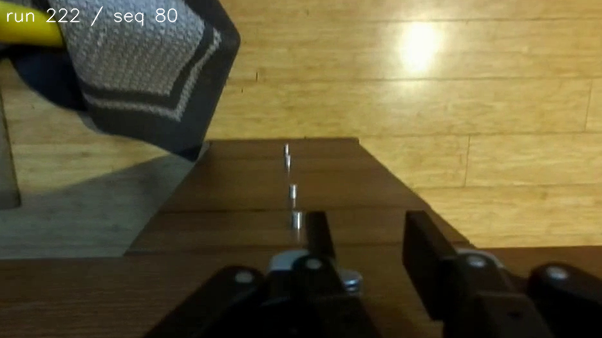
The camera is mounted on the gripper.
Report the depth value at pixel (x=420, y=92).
117.2 cm

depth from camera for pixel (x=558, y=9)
115.3 cm

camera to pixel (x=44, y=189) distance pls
117.3 cm

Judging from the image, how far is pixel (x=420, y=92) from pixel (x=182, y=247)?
85.7 cm

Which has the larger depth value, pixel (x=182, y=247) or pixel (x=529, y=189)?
Pixel (x=529, y=189)

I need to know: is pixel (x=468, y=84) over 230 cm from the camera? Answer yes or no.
No

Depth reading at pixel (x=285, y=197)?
65.0 cm

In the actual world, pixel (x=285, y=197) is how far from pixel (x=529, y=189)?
85.4 cm

